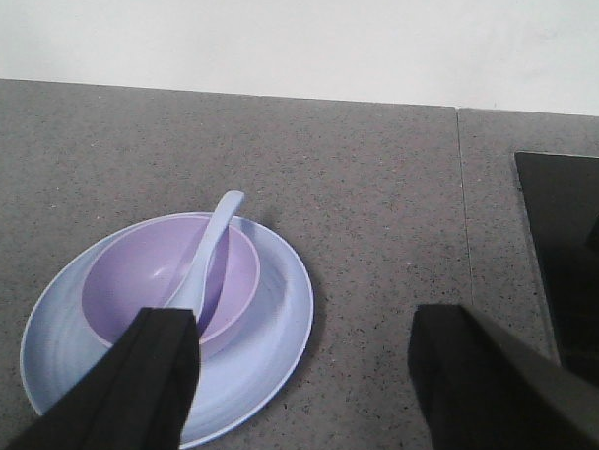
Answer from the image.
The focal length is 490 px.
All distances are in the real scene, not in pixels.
Euclidean the point at x=322, y=174–the point at x=368, y=205: 7.5 centimetres
depth difference (the point at x=146, y=154 farther than the point at x=368, y=205): 8.9 centimetres
the point at x=322, y=174 z distance from camera: 56.2 centimetres
the point at x=146, y=154 → the point at x=387, y=154 length: 29.8 centimetres
straight-line distance the point at x=499, y=296 to the point at x=126, y=244: 32.1 centimetres
depth of the point at x=126, y=244: 41.4 centimetres
